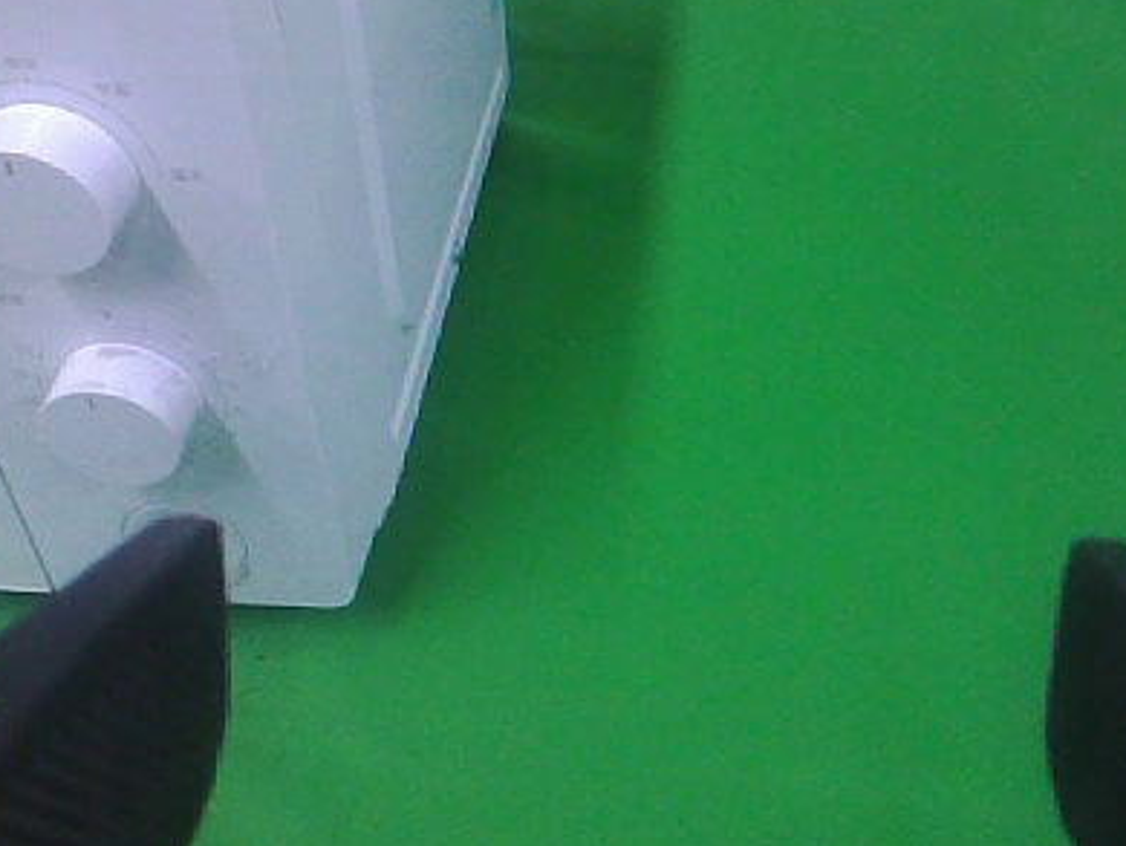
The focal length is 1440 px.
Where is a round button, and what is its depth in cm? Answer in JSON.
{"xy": [41, 189], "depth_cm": 31.3}
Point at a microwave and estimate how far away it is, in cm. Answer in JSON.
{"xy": [119, 53], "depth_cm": 30.8}
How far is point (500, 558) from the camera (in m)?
0.47
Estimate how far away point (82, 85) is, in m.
0.31
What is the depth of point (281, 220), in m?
0.34
